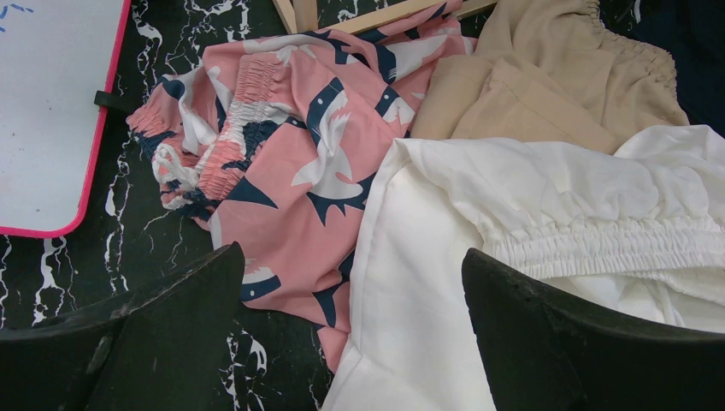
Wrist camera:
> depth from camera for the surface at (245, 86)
28.9 cm.
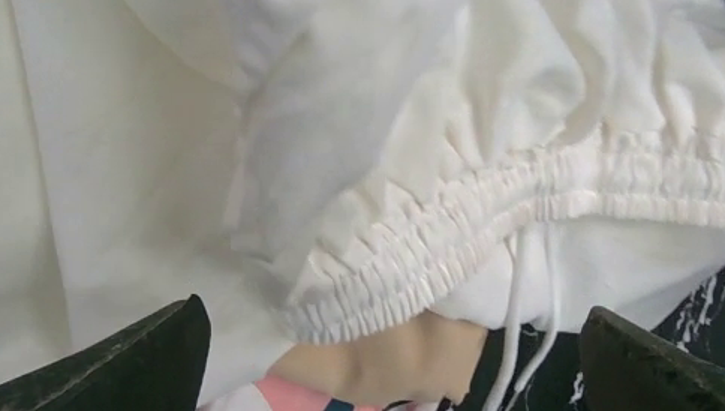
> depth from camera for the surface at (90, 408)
9.3 cm.
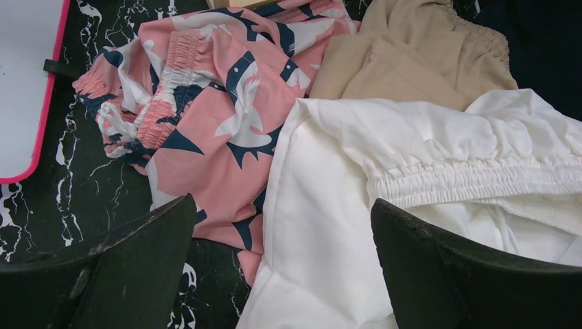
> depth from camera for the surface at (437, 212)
27.1 cm.
